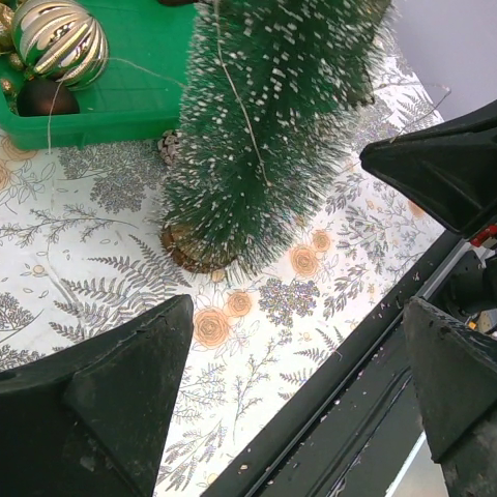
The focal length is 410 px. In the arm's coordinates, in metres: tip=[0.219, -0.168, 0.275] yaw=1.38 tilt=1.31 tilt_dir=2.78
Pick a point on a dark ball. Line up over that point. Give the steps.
Dark ball: at (35, 95)
Where the gripper would land: (133, 369)
Offset right in the image ≈ -0.125 m
Offset up in the image ≈ 0.208 m
Image right, in the arm's axes = (cos(yaw), sin(yaw)) = (cos(1.38), sin(1.38)) = (0.190, 0.982)
Image up, in the arm's axes = (-sin(yaw), cos(yaw)) = (-0.982, 0.190)
Move = offset right × image right + offset up × image up = -0.125 × (0.190, 0.982) + 0.208 × (-0.982, 0.190) = (-0.228, -0.083) m
Target = tip + move = (0.219, -0.168) + (-0.228, -0.083) = (-0.009, -0.251) m
Distance to move = √((-0.228)² + (-0.083)²) = 0.243 m
Lined up before the move (within 0.02 m)? 0.243 ≥ 0.02, so no
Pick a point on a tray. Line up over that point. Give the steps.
Tray: at (129, 97)
Where the gripper would land: (133, 369)
Offset right in the image ≈ -0.052 m
Offset up in the image ≈ 0.276 m
Image right, in the arm's axes = (cos(yaw), sin(yaw)) = (cos(1.38), sin(1.38)) = (0.190, 0.982)
Image up, in the arm's axes = (-sin(yaw), cos(yaw)) = (-0.982, 0.190)
Move = offset right × image right + offset up × image up = -0.052 × (0.190, 0.982) + 0.276 × (-0.982, 0.190) = (-0.281, 0.001) m
Target = tip + move = (0.219, -0.168) + (-0.281, 0.001) = (-0.062, -0.167) m
Distance to move = √((-0.281)² + 0.001²) = 0.281 m
Lined up before the move (within 0.02 m)? 0.281 ≥ 0.02, so no
